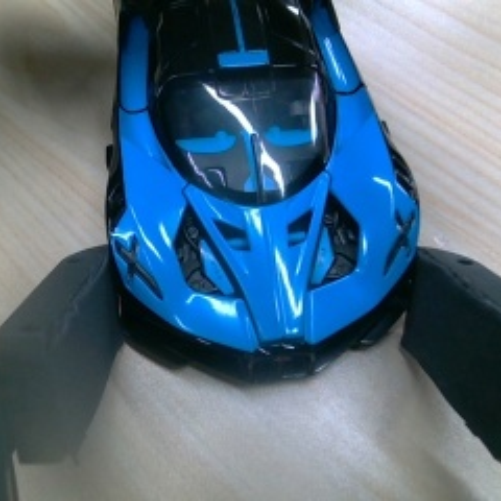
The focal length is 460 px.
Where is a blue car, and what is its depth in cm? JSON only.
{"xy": [264, 207], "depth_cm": 8.3}
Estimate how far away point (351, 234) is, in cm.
8.2
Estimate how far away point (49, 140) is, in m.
0.136
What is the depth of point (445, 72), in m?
0.150
